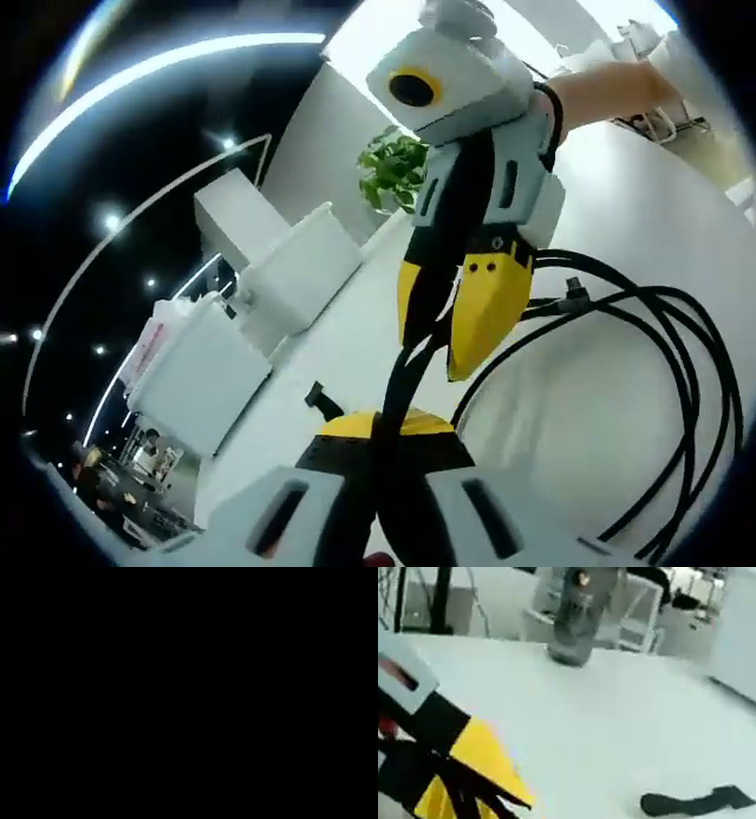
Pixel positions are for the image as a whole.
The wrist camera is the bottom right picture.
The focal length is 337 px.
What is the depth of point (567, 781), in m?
0.249
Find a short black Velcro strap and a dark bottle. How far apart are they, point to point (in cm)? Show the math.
Short black Velcro strap: at (693, 806), depth ~ 23.7 cm
Dark bottle: at (574, 615), depth ~ 48.7 cm
Offset in the image plane ~ 21.9 cm
Depth offset = 48.7 - 23.7 = 25.0 cm
Distance = sqrt(offset in the image plane**2 + depth offset**2) = sqrt(21.9**2 + 25.0**2) = 33.2 cm
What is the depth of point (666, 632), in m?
2.539
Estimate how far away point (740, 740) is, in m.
0.388
